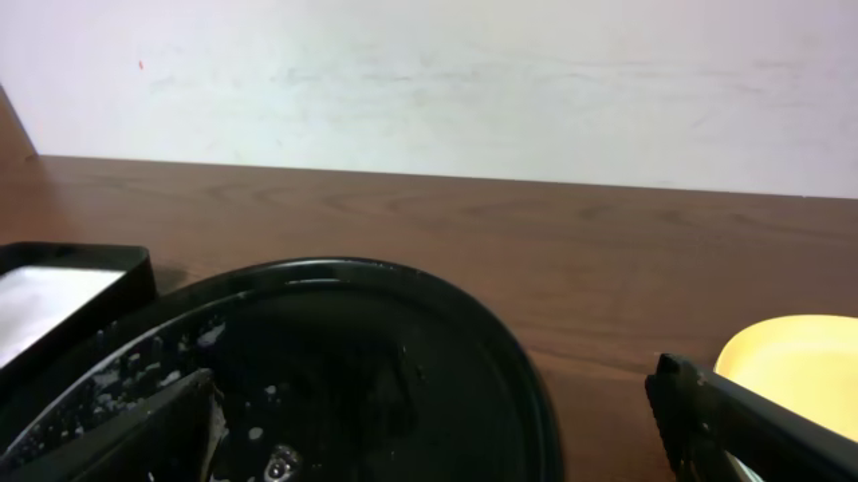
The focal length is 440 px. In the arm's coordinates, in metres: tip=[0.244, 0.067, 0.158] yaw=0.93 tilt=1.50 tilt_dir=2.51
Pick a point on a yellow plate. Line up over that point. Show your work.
Yellow plate: at (791, 356)
Spot straight below the gripper: below the picture
Gap right in the picture ~ 0.229 m
Gap up in the picture ~ 0.143 m
Picture right, in the arm's axes = (cos(yaw), sin(yaw)) = (cos(0.93), sin(0.93)) = (0.598, 0.802)
Picture up, in the arm's axes = (-sin(yaw), cos(yaw)) = (-0.802, 0.598)
Move = gap right * picture right + gap up * picture up = 0.229 * (0.598, 0.802) + 0.143 * (-0.802, 0.598) = (0.022, 0.269) m
New position = tip + move = (0.244, 0.067) + (0.022, 0.269) = (0.266, 0.336) m
Length of the move = sqrt(0.022**2 + 0.269**2) = 0.270 m
Lined up already (within 0.02 m)? 0.270 >= 0.02, so no
